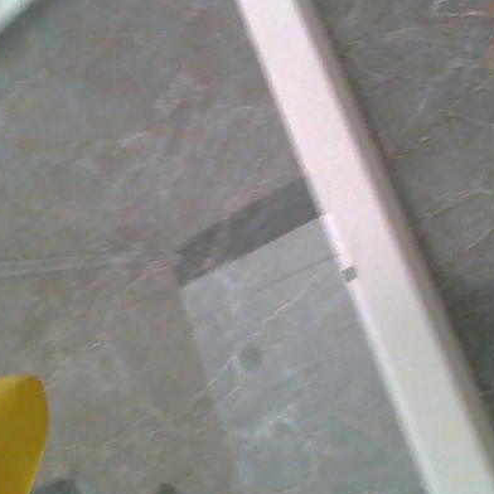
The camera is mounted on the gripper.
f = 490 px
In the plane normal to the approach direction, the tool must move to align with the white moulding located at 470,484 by 60 millimetres right and 83 millimetres down.
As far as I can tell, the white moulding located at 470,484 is 167 millimetres from the camera.
